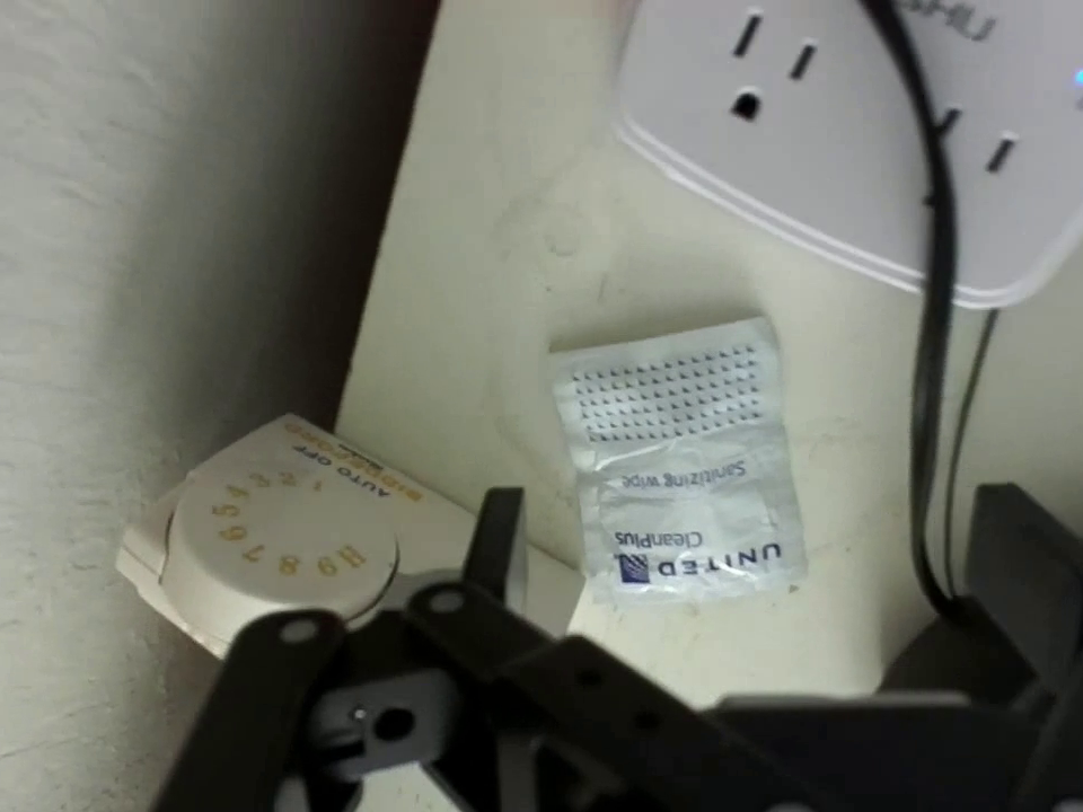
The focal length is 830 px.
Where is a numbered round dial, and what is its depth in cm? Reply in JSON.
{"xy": [279, 539], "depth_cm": 20.6}
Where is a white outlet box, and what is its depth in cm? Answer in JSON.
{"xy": [1061, 77], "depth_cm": 16.8}
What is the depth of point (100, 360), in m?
0.214
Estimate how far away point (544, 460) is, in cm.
24.8
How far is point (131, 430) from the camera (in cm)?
23.5
